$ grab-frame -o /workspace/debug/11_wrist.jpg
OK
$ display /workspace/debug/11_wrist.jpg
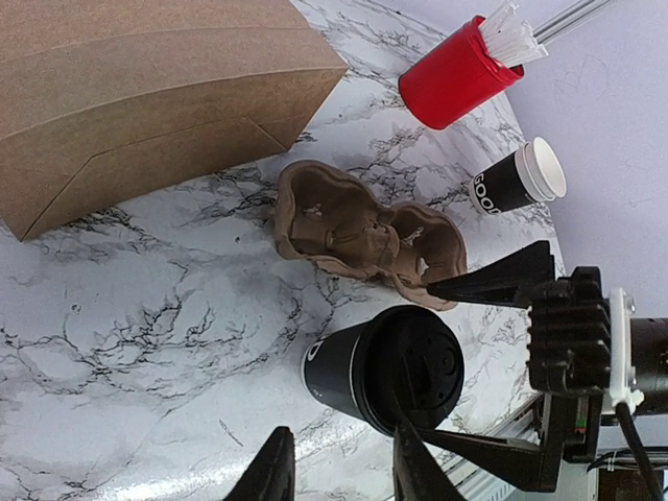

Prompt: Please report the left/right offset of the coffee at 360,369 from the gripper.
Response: right 1.0 cm

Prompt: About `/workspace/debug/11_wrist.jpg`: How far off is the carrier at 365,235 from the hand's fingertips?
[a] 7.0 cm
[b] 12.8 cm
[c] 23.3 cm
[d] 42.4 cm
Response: [c] 23.3 cm

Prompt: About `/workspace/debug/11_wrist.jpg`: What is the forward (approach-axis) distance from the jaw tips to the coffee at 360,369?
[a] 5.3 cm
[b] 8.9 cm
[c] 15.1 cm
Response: [b] 8.9 cm

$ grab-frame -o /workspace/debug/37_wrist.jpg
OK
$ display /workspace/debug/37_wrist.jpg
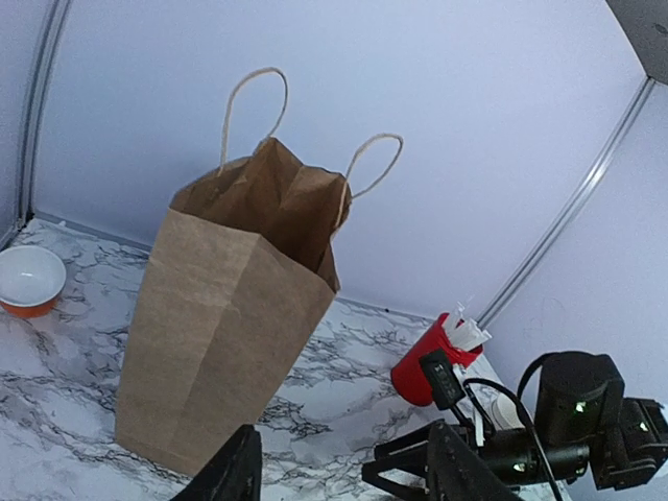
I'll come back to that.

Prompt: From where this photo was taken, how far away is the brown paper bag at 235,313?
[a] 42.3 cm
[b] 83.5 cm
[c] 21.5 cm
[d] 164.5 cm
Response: [c] 21.5 cm

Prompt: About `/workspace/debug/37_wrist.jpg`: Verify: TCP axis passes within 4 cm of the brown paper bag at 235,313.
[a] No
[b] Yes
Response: [a] No

